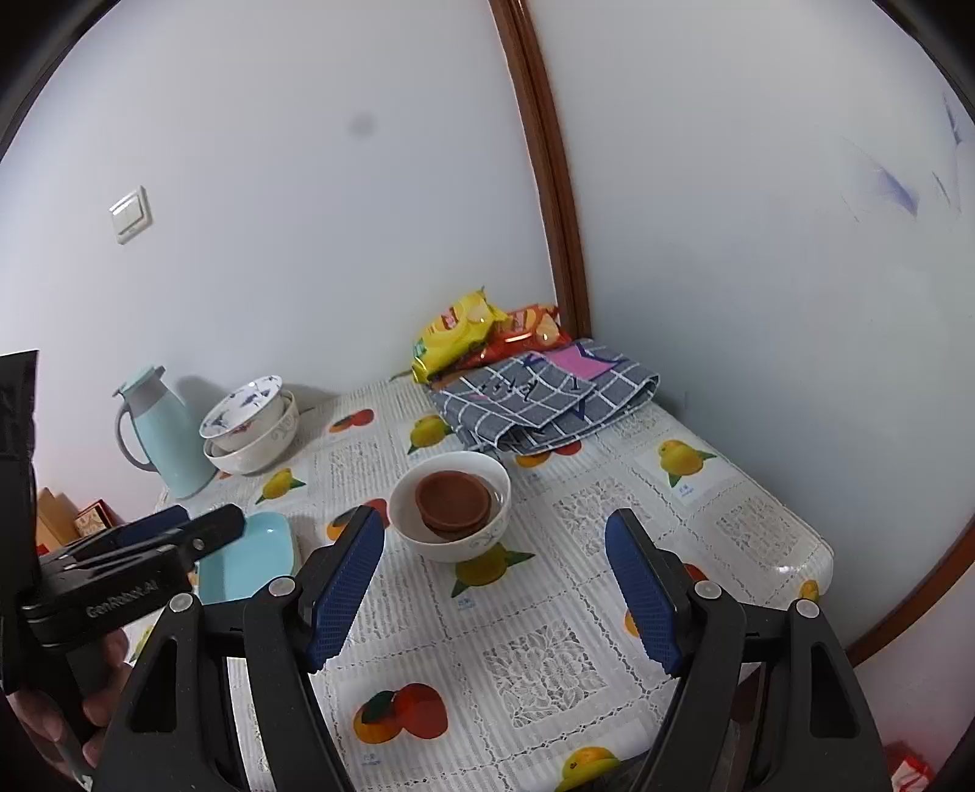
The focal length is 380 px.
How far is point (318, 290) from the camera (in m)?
0.608
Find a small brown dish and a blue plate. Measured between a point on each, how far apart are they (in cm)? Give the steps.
Small brown dish: at (451, 499), depth ≈ 35.9 cm
Blue plate: at (231, 573), depth ≈ 34.7 cm
Gap in the image plane ≈ 30.3 cm
Depth gap = 35.9 − 34.7 = 1.2 cm
Total distance = √(gap in the image plane² + depth gap²) = √(30.3² + 1.2²) = 30.3 cm
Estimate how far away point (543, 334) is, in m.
0.595
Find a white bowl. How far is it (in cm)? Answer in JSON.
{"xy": [404, 515], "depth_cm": 35.3}
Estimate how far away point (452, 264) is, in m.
0.685
